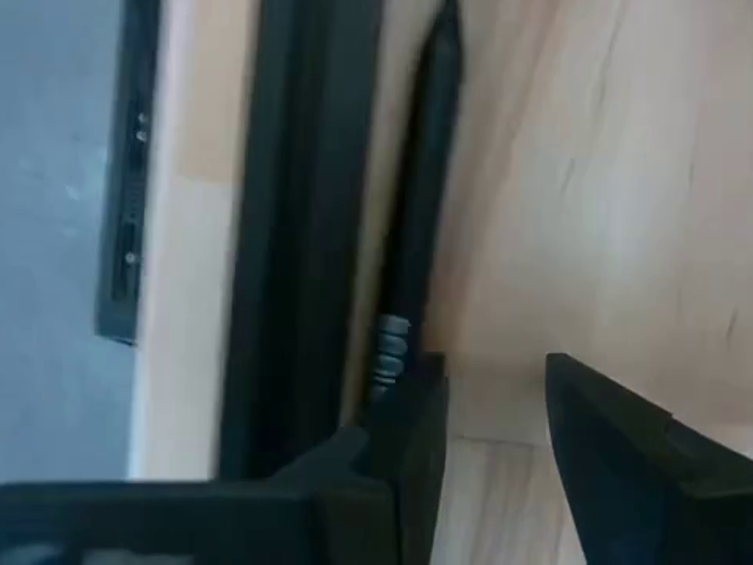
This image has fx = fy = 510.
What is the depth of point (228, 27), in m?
0.092
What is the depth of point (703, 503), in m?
0.051
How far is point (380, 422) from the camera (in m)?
0.073
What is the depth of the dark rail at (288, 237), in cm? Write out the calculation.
Physical span ~ 2.1 cm
Opposite edges: (239, 233), (356, 244)
Span in pixels = sqrt((356 - 239)**2 + (244 - 233)**2) = 118 px
Distance = focal length * physical span / span in pixels = 510 * 2.1 / 118 = 9.1 cm
